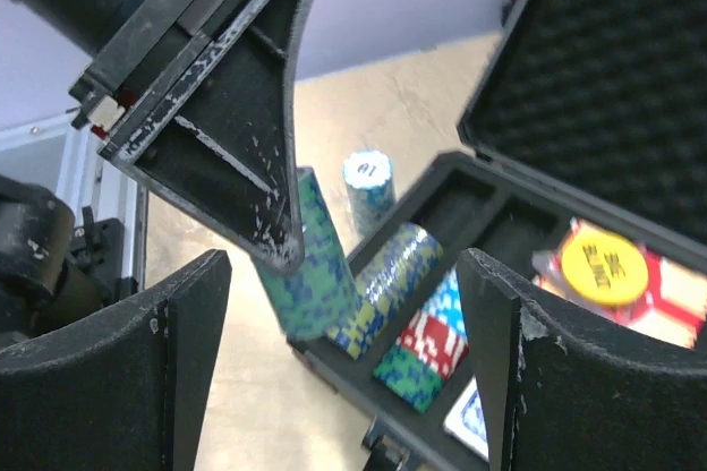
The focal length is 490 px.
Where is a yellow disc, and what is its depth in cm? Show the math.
Location: (604, 262)
Edge pixels: (562, 268), (647, 268)
Size in pixels = 647 − 562 = 85 px
Real size ≈ 5.1 cm
Depth = focal length × real size ÷ size in pixels = 490 × 5.1 ÷ 85 = 29.4 cm
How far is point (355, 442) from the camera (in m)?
0.34
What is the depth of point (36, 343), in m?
0.08
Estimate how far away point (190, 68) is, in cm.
15.8
